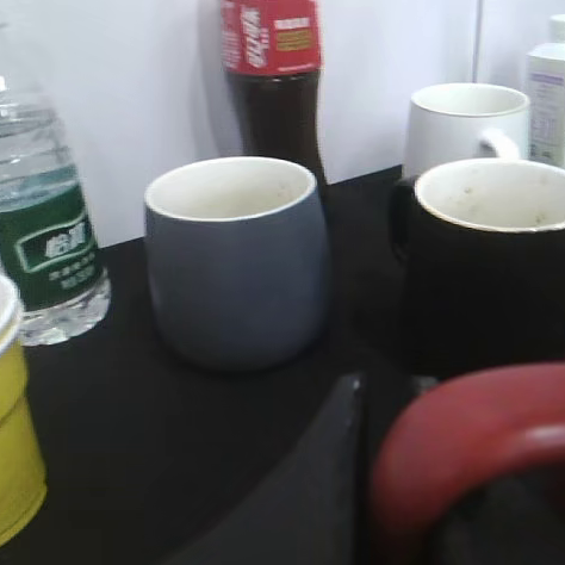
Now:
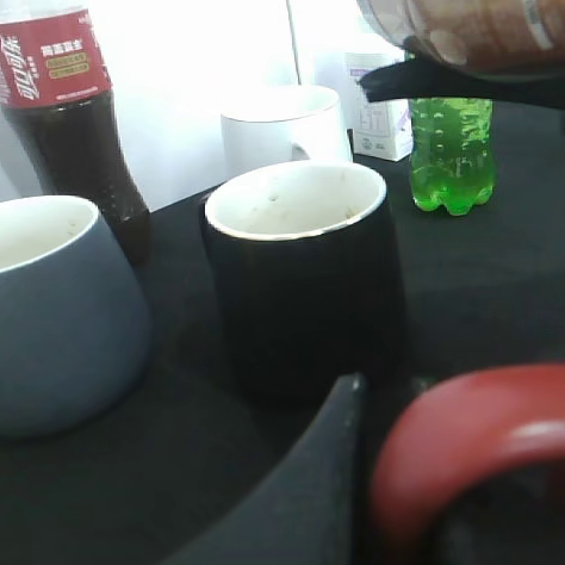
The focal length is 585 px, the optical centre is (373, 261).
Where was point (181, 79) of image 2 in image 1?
[371, 64]
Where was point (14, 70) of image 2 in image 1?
[248, 39]
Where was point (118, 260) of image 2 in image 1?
[323, 226]
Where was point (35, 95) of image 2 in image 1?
[260, 64]
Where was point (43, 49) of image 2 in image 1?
[276, 23]
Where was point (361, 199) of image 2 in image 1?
[563, 205]
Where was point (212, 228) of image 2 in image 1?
[422, 208]
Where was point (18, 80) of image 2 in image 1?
[249, 48]
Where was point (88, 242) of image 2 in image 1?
[307, 206]
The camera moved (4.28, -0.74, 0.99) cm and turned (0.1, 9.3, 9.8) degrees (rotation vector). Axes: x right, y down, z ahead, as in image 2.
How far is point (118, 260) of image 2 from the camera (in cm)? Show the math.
Same point in image 1: (323, 226)
Lens distortion: small
With the camera's turn undone = (323, 226) rotated by (-0.1, -9.3, -9.8) degrees = (220, 244)
Disparity in x = 220 - 118 = 102 px
Pixels from centre = 220 - 373 = -153 px
Depth = (focal length × move right - pixels from centre × move ahead) / disparity = (585 × 4.28 - (-153) × 0.99) / 102 = (2503.8 - (-151.47)) / 102 = 2655.27 / 102 = 26.0 cm
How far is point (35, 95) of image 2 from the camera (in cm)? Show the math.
Same point in image 1: (260, 64)
Lens distortion: small
With the camera's turn undone = (260, 64) rotated by (-0.1, -9.3, -9.8) degrees = (124, 87)
Disparity in x = 124 - 35 = 89 px
Pixels from centre = 124 - 373 = -249 px
Depth = (focal length × move right - pixels from centre × move ahead) / disparity = (585 × 4.28 - (-249) × 0.99) / 89 = (2503.8 - (-246.51)) / 89 = 2750.31 / 89 = 30.9 cm
